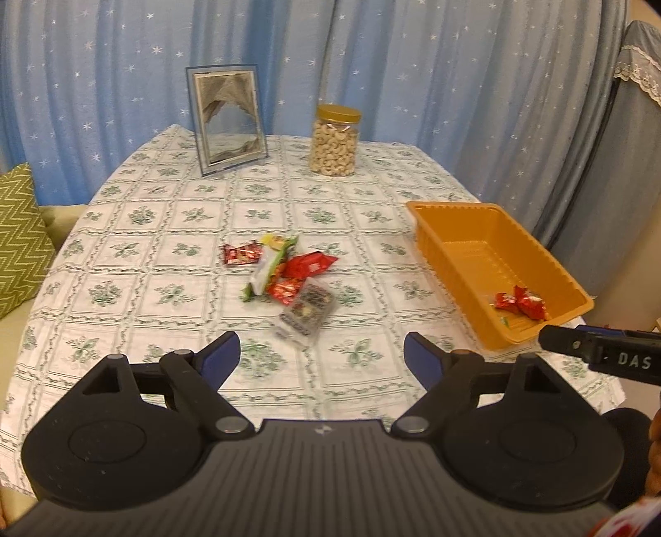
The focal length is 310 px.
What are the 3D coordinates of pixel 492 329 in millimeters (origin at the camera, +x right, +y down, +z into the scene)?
(181, 73, 287)

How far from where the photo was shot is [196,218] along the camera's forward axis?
17.77 inches

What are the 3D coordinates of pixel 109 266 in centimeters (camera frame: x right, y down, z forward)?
(-28.8, 0.7, 34.7)

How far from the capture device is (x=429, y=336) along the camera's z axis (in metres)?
0.331

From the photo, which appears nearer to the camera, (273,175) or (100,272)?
(100,272)

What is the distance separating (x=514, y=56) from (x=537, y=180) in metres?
0.612

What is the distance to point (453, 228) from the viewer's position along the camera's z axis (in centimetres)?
47.8

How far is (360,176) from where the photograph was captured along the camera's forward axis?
63.6cm

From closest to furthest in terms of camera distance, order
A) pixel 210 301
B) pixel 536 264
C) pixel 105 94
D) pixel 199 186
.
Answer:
pixel 210 301
pixel 536 264
pixel 199 186
pixel 105 94

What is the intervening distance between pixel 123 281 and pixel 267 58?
735mm

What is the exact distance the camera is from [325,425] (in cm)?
6.0

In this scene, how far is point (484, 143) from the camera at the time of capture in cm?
92.6

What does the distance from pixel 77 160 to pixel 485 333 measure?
1.176 metres

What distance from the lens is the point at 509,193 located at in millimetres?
1204

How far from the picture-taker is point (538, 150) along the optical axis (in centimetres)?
103.6

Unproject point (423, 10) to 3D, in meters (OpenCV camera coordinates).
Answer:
(0.290, -0.721, 0.629)

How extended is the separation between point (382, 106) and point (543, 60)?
2.408 feet

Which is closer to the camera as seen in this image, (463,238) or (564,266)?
(463,238)

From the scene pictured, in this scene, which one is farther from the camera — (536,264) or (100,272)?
(536,264)

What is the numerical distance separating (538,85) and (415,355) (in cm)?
129.8

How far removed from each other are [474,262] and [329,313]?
0.887ft

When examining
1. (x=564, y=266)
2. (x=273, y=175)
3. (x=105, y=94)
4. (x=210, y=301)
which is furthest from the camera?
(x=564, y=266)

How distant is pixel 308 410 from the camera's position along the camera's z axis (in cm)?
25.1
